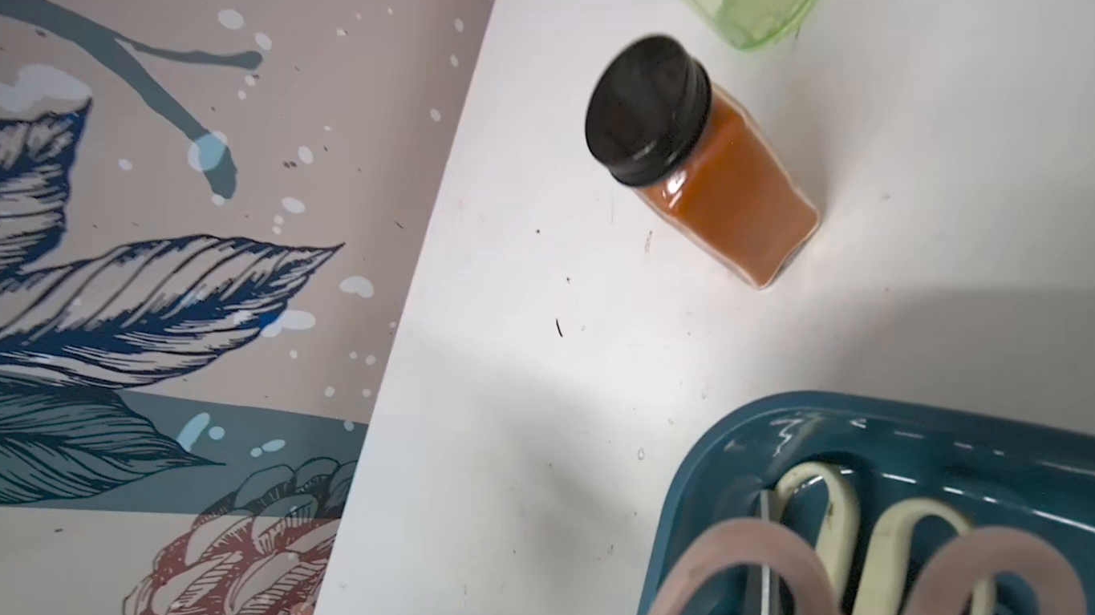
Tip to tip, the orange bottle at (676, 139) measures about 10.1 cm.
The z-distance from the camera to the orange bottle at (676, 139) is 16.6 cm.
